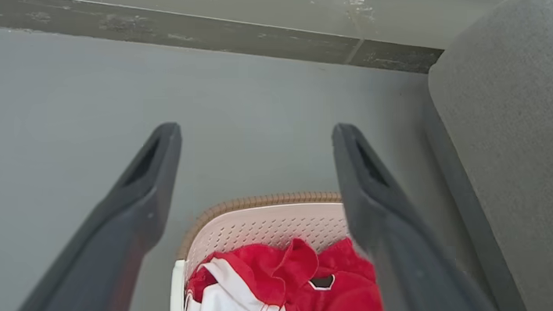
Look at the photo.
the depth at the point at (341, 44) (cm)? A rough figure will do. Just the number.
Answer:
72
the depth at the point at (551, 104) (cm)? A rough figure will do. Just the number.
Answer:
46
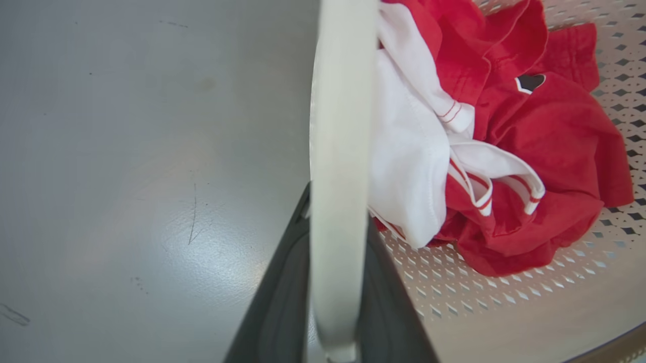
the depth at the point at (407, 80) (cm)? A rough figure will do. Just the number.
Answer:
13
the depth at the point at (240, 298) (cm)? A rough figure will do. Just the number.
Answer:
23
